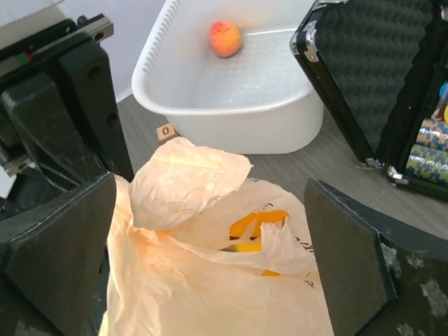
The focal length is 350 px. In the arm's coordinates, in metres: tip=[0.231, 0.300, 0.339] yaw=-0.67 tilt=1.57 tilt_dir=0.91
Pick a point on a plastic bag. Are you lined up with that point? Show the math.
Plastic bag: pixel (215, 275)
Where the gripper would land if lowered straight down: (213, 197)
Error right in the picture: about -0.018 m
Error up in the picture: about -0.012 m
Picture right, in the arm's axes = (cos(yaw), sin(yaw)) = (cos(-0.67), sin(-0.67)) = (0.784, -0.621)
Picture up, in the arm's axes = (-sin(yaw), cos(yaw)) = (0.621, 0.784)
Move = error right * picture right + error up * picture up = -0.018 * (0.784, -0.621) + (-0.012) * (0.621, 0.784) = (-0.022, 0.002) m
Target = tip + move = (0.231, 0.300) + (-0.022, 0.002) = (0.209, 0.302) m
Length of the move = sqrt((-0.022)^2 + 0.002^2) = 0.022 m
Lined up (within 0.02 m)? 0.022 >= 0.02, so no
